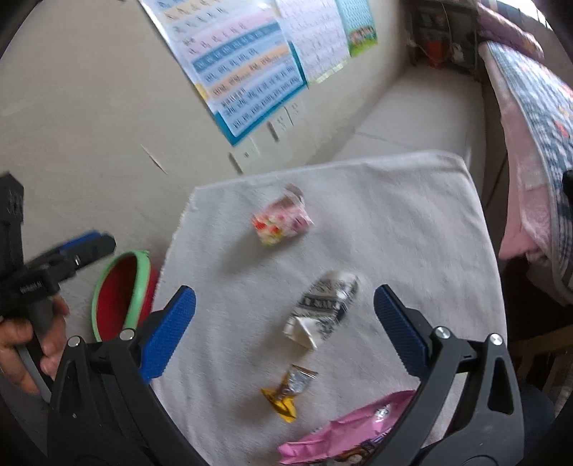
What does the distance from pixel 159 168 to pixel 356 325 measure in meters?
0.540

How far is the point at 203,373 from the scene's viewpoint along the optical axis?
0.243m

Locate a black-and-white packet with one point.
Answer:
(324,310)

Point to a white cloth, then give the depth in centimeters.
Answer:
(394, 222), 27.5 centimeters

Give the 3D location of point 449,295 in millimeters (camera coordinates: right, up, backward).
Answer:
(196, -84, -198)

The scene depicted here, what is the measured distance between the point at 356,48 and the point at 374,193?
3.314 feet

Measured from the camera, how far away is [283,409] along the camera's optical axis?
0.167 meters

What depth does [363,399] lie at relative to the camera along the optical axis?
0.569 feet

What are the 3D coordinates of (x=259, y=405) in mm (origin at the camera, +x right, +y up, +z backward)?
(-31, -221, -202)

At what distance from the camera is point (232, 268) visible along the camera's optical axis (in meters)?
0.323

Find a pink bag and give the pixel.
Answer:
[351,434]

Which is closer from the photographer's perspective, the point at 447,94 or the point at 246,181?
the point at 246,181

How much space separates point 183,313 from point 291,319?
158 millimetres

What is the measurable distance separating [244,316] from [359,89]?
3.927 feet

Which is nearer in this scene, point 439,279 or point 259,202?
point 439,279

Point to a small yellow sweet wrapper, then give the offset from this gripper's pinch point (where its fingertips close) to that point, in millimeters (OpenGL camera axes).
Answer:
(287, 394), offset (1, -132, -42)

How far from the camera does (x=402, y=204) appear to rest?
0.283m

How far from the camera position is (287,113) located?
2.331ft

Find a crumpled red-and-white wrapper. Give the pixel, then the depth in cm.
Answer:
(281, 220), 29.5 cm

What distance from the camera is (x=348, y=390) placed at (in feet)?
0.609

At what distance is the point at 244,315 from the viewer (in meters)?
0.277

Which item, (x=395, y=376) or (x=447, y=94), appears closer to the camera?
(x=395, y=376)
